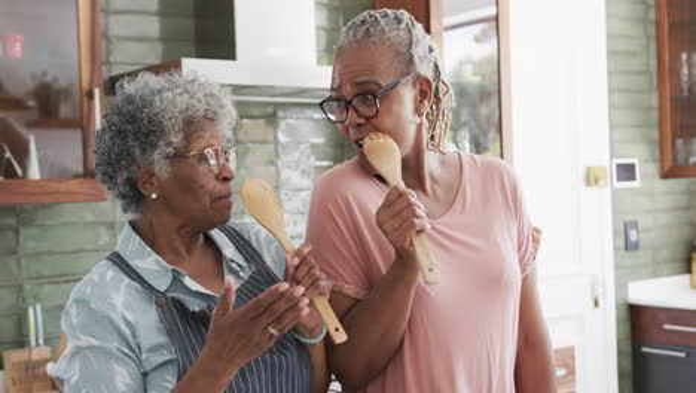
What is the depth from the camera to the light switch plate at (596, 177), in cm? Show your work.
Opposite edges: (585, 176), (608, 176)
Actual size across the line of sight ≈ 10.3 cm
Size in pixels = 608 − 585 = 23 px
Focal length ≈ 830 px
Distance = focal length × actual size / size in pixels = 830 × 10.3 / 23 = 371.7 cm
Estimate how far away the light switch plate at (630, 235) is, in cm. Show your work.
Opposite edges: (631, 219), (632, 251)
Actual size across the line of sight ≈ 15.5 cm
Size in pixels = √((632 − 631)² + (251 − 219)²) = 32 px
Distance = focal length × actual size / size in pixels = 830 × 15.5 / 32 = 402.0 cm
